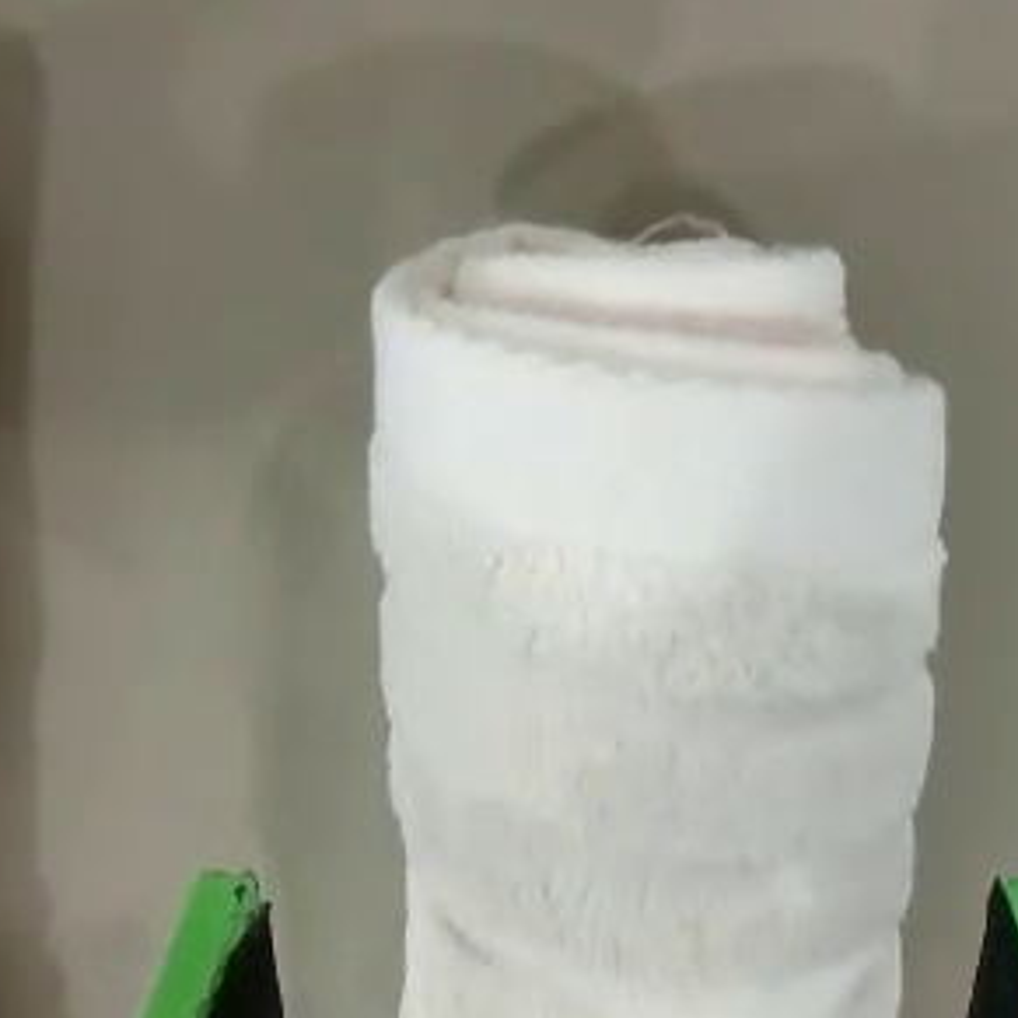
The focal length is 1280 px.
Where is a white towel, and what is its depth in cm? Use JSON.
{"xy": [659, 498], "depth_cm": 12.9}
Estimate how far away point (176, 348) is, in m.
0.195
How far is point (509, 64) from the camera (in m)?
0.180
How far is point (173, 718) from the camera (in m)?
0.215
